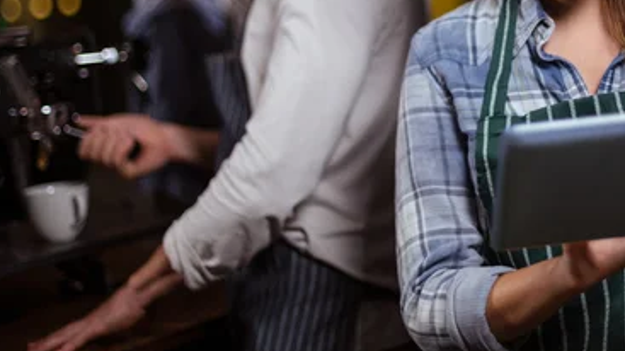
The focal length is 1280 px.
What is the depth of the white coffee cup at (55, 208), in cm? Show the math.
Opposite edges: (22, 199), (89, 199)
Physical size ≈ 11.1 cm
Size in pixels = 89 - 22 = 67 px
Distance from the camera = focal length × physical size / size in pixels = 1280 × 11.1 / 67 = 212.1 cm
